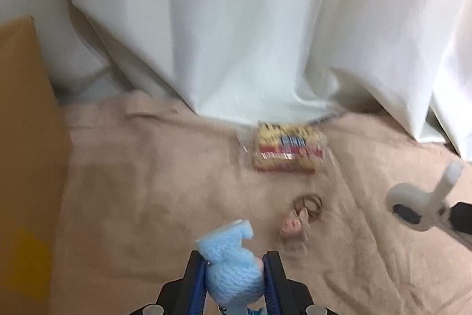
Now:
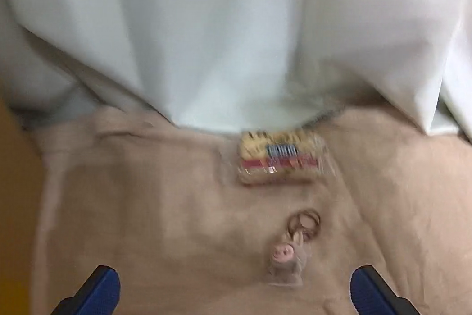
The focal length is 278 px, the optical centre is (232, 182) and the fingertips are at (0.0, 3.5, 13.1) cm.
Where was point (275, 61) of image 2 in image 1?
[289, 65]
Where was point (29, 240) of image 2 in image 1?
[56, 204]
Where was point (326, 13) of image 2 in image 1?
[338, 30]
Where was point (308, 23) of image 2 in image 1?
[321, 36]
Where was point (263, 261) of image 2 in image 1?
[272, 233]
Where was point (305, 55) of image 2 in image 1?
[315, 63]
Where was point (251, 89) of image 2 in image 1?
[266, 87]
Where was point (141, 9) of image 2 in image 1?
[183, 6]
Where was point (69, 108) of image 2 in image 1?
[94, 90]
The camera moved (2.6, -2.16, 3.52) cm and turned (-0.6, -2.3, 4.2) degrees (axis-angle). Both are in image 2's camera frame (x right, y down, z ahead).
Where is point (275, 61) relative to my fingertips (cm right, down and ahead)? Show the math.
Same point in image 1: (289, 65)
Lens distortion: too large to triangulate
Depth by eye ≈ 29.2 cm
Right of the camera ≈ 4.9 cm
Down from the camera ≈ -13.8 cm
Offset = (right, down, depth) − fingertips = (4.9, -13.8, 29.2) − (0.0, 3.5, 13.1) = (4.9, -17.3, 16.1) cm
Between the fingers? no
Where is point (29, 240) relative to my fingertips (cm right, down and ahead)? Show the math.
Same point in image 1: (56, 204)
Lens distortion: too large to triangulate
Depth by eye ≈ 19.8 cm
Right of the camera ≈ -18.4 cm
Down from the camera ≈ 5.3 cm
Offset = (right, down, depth) − fingertips = (-18.4, 5.3, 19.8) − (0.0, 3.5, 13.1) = (-18.4, 1.8, 6.7) cm
Between the fingers? no
